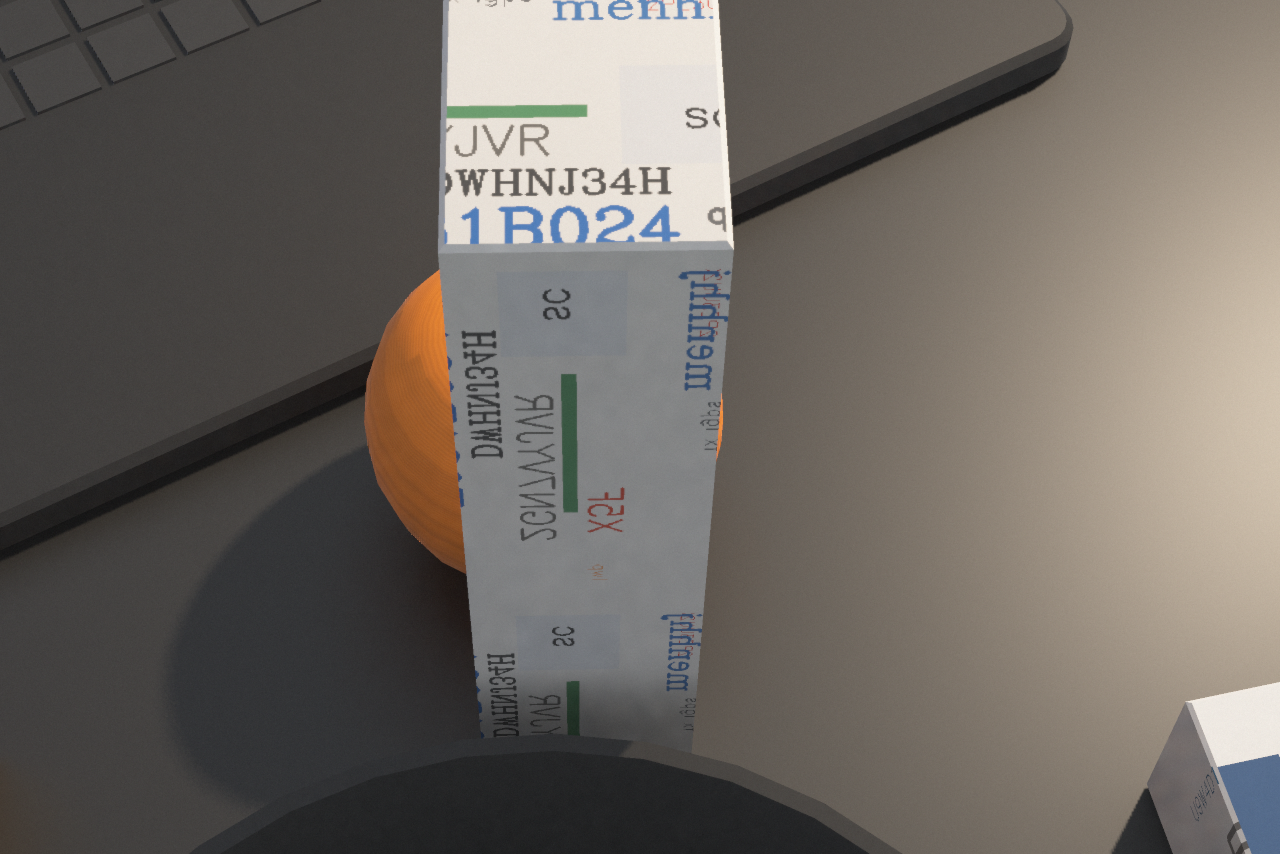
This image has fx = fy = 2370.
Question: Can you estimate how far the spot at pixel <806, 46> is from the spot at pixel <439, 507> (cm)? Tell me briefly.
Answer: I'd say 17.1 cm.

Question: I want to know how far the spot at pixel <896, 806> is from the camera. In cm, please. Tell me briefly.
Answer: 47.5 cm or so.

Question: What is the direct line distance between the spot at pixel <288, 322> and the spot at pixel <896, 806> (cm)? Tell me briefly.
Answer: Roughly 16.9 cm in a straight line.

